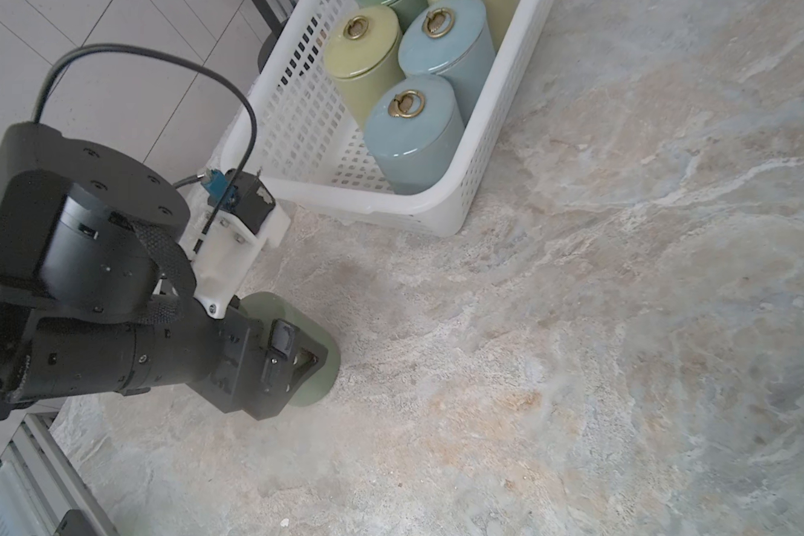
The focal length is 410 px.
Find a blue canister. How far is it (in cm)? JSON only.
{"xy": [414, 126], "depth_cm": 33.4}
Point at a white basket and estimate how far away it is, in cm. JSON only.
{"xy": [321, 171], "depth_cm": 51.2}
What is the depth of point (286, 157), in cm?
48.5
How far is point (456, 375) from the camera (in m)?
0.35
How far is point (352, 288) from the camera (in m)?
0.43
